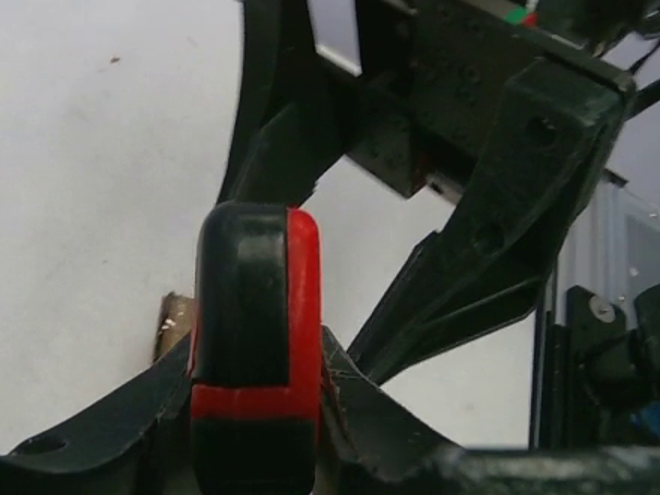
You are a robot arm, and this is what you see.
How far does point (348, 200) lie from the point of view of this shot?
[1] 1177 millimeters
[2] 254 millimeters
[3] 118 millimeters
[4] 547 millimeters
4
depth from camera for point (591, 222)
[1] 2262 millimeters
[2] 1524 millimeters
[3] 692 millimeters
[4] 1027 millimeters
3
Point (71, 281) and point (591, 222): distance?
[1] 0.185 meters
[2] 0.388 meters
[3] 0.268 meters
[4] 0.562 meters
4
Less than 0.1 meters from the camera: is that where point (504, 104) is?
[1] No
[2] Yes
1
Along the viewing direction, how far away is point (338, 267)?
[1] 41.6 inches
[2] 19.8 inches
2
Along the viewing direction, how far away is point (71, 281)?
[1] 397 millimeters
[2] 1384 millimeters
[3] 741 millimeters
1
